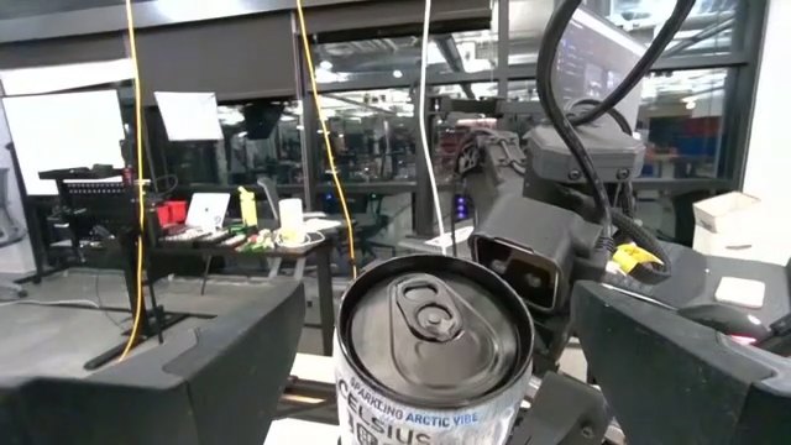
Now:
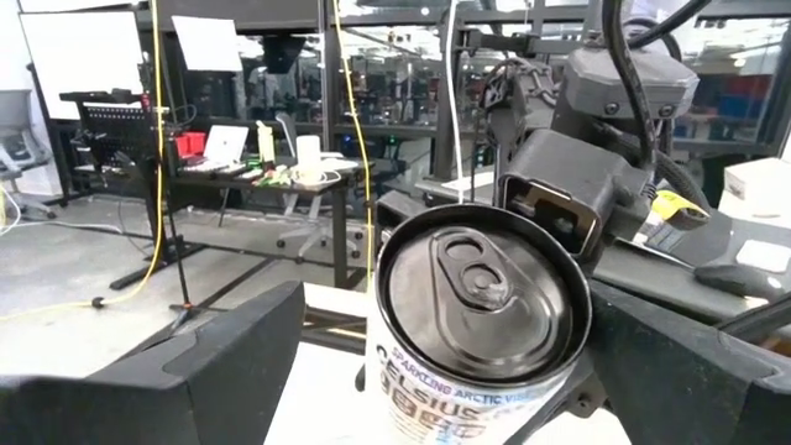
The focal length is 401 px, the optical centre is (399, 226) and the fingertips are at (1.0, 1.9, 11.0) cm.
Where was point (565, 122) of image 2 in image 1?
[534, 190]
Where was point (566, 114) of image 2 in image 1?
[535, 182]
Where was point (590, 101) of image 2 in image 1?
[554, 170]
